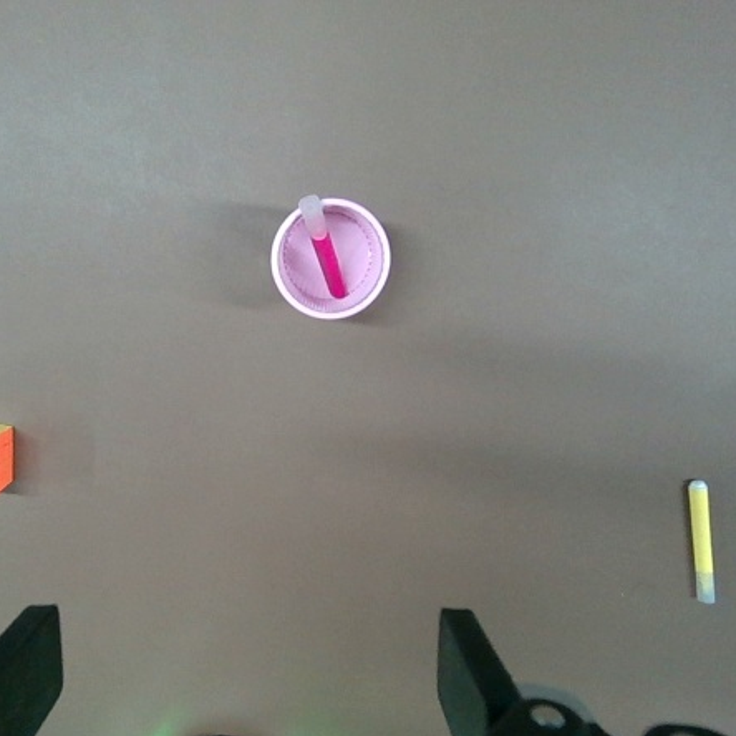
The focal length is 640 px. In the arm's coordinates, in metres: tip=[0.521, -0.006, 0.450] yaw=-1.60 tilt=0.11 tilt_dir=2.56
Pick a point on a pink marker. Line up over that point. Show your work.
Pink marker: at (315, 224)
Where the gripper would land: (306, 384)
Gap right in the image ≈ 0.011 m
Gap up in the image ≈ 0.136 m
Image right, in the arm's axes = (cos(yaw), sin(yaw)) = (cos(-1.60), sin(-1.60)) = (-0.029, -1.000)
Image up, in the arm's axes = (-sin(yaw), cos(yaw)) = (1.000, -0.029)
Move = gap right × image right + gap up × image up = 0.011 × (-0.029, -1.000) + 0.136 × (1.000, -0.029) = (0.136, -0.015) m
New position = tip + move = (0.521, -0.006) + (0.136, -0.015) = (0.657, -0.021) m
Length of the move = √(0.136² + (-0.015)²) = 0.137 m
Lined up before the move (within 0.02 m)? 0.137 ≥ 0.02, so no
